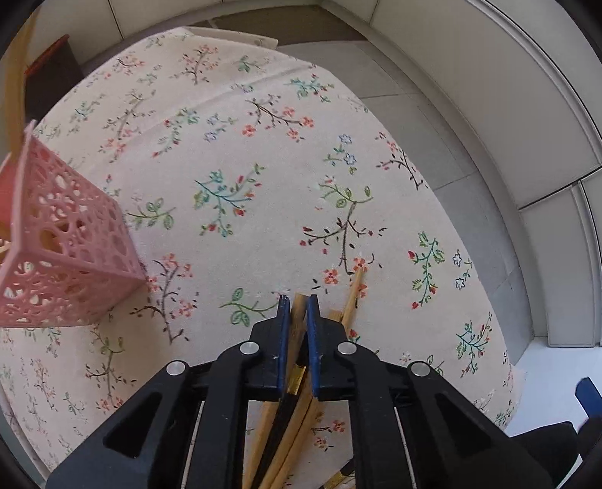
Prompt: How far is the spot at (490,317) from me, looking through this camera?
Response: 148 mm

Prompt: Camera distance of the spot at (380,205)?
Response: 157 mm

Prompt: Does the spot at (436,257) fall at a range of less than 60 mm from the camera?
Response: no

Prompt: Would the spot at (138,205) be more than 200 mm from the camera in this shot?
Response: no

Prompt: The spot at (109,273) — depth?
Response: 90 mm

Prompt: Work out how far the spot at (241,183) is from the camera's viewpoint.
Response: 150 mm

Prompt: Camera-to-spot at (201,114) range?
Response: 161 mm

